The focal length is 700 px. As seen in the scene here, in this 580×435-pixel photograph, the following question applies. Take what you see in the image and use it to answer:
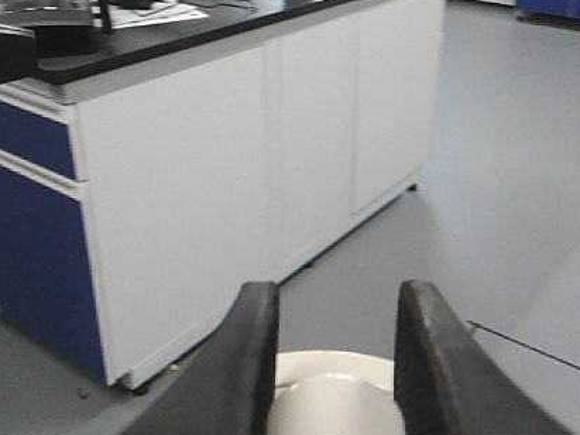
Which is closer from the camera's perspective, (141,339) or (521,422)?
(521,422)

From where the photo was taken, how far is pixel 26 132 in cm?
133.1

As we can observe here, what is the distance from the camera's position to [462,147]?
9.134ft

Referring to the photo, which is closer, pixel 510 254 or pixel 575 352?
pixel 575 352

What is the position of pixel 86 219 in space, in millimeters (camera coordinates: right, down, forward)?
(-375, 2, 1334)

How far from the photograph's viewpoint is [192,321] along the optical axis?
5.516ft

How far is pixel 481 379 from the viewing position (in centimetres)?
8.8

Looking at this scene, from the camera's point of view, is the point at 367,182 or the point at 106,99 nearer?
the point at 106,99

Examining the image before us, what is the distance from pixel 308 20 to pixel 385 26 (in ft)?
1.235

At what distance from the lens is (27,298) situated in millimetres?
1615

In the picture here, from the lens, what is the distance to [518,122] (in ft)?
9.934

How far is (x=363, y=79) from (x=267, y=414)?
6.221ft

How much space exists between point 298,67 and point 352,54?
0.237 m

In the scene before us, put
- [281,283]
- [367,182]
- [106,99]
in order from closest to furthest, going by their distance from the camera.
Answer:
[106,99]
[281,283]
[367,182]

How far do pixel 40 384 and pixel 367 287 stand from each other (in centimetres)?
84.4

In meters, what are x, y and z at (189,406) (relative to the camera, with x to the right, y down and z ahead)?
(-0.011, 0.022, 0.084)

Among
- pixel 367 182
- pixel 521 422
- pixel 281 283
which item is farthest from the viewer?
pixel 367 182

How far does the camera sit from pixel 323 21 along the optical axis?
1697 millimetres

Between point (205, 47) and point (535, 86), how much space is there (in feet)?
8.214

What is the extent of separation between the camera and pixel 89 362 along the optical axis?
1552 millimetres

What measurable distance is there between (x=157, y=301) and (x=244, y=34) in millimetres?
607

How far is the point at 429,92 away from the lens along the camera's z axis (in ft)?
7.530

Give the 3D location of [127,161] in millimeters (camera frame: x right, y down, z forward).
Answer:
(-308, -108, 1355)
